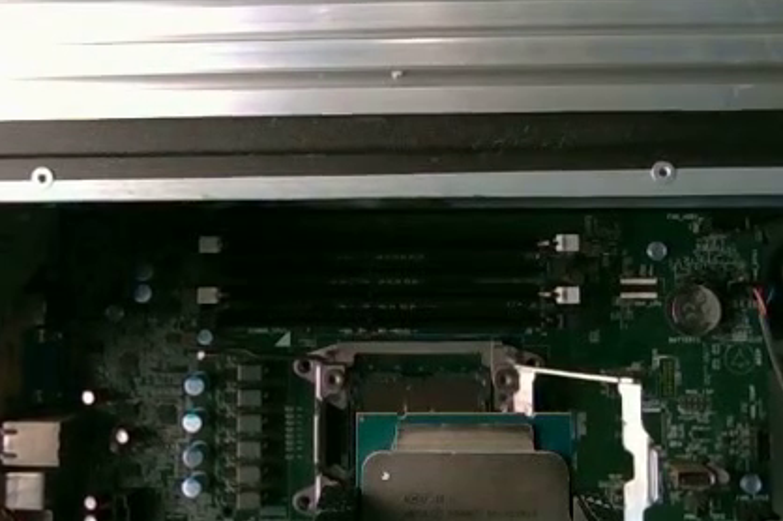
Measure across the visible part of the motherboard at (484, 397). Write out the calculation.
Actual size ≈ 30.4 cm
Endpoints: (26, 380), (765, 408)
Apparent size = √((765 - 26)² + (408 - 380)²) = 740 px
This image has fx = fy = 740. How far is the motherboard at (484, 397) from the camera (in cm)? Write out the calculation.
Distance from the camera = focal length · actual size / apparent size = 740 · 30.4 / 740 = 30.4 cm
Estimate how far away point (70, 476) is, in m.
0.30
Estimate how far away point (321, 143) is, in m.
0.16
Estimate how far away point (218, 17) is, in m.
0.34
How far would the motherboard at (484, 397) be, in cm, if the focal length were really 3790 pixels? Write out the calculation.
Distance from the camera = focal length · actual size / apparent size = 3790 · 30.4 / 740 = 155.7 cm
